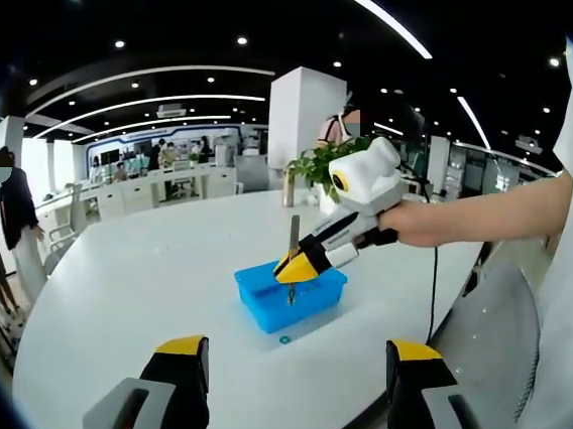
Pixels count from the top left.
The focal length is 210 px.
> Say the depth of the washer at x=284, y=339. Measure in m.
It's roughly 0.279 m from the lens.
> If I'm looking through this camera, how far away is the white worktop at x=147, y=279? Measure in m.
Somewhere near 0.408 m.
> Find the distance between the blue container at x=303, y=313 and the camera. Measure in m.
The depth is 0.314 m.
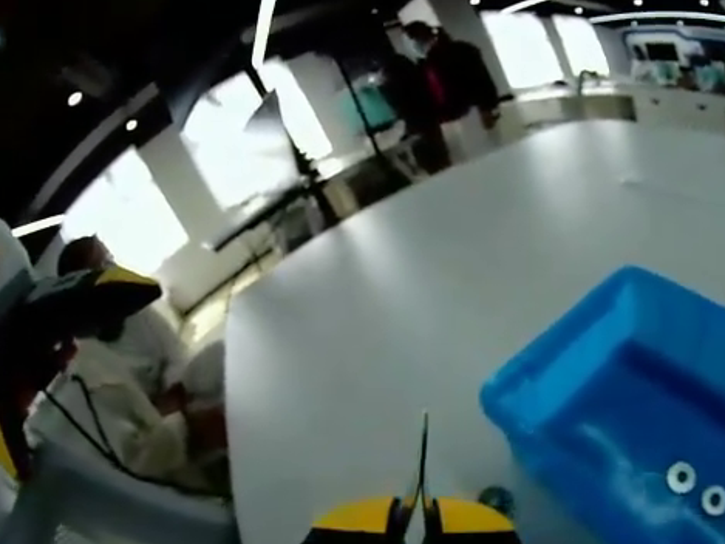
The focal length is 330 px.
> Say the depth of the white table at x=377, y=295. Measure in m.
It's roughly 0.357 m from the lens.
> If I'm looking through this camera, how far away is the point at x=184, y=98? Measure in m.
Somewhere near 0.771 m.
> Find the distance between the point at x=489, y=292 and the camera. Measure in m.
The depth is 0.271 m.
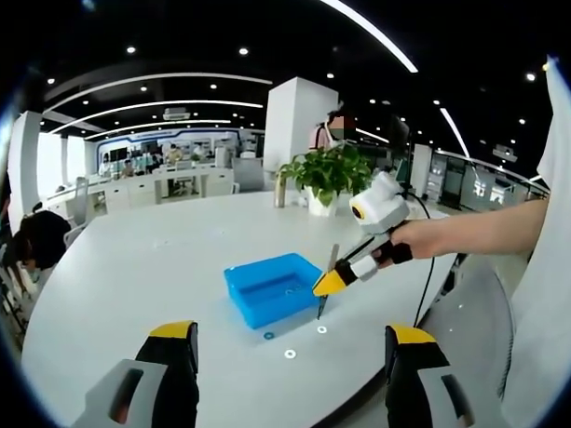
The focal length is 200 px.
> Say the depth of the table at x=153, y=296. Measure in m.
It's roughly 0.315 m from the lens.
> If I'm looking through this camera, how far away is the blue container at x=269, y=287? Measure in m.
Somewhere near 0.385 m.
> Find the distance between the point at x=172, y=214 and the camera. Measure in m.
The depth is 0.815 m.
